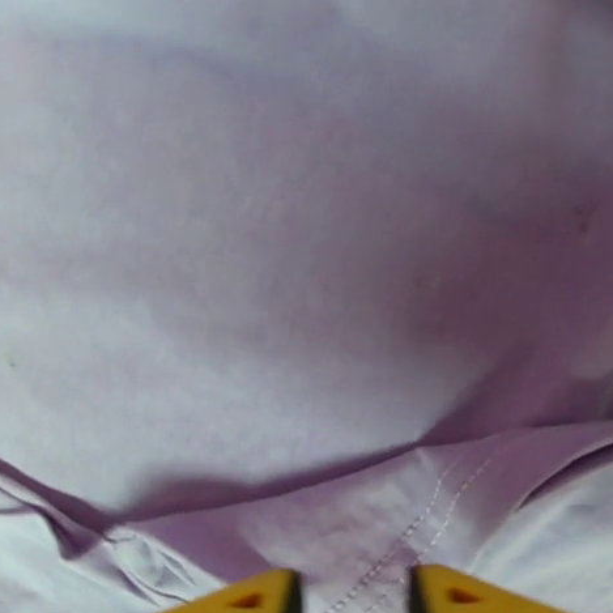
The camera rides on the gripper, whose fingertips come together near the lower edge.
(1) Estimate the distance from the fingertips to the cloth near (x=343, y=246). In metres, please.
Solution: 0.078 meters
